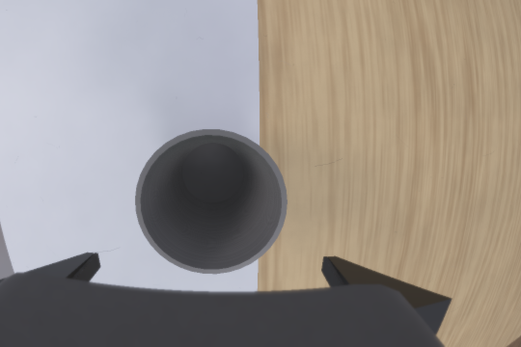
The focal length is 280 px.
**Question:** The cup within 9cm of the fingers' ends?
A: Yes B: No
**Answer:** B

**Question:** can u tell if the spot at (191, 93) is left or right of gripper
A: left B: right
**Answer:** A

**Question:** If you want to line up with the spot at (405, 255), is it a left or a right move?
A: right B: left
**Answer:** A

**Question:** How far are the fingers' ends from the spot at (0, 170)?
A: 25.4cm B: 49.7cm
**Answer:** A

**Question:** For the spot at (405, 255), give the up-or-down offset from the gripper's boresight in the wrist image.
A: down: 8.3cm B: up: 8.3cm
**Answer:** A

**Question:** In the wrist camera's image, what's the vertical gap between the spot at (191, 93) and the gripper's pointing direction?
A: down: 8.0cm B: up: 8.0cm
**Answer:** B

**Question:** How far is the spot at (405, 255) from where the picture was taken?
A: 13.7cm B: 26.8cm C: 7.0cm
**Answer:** B

